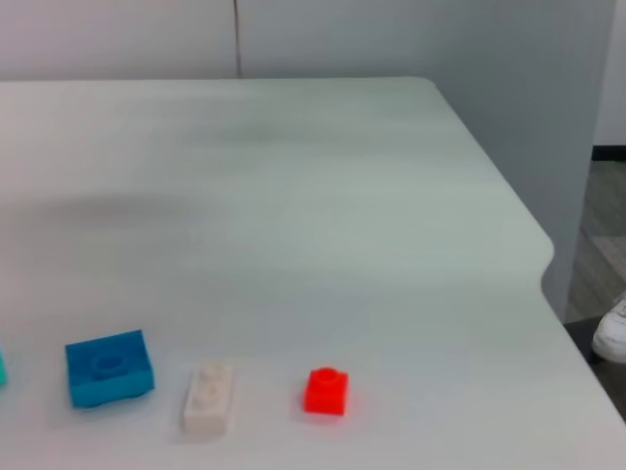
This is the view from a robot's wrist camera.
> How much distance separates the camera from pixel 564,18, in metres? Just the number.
0.746
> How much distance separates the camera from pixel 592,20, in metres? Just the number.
0.747
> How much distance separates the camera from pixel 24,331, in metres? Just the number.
0.336
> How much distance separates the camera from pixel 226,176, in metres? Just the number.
0.506
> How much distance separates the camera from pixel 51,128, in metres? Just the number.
0.602
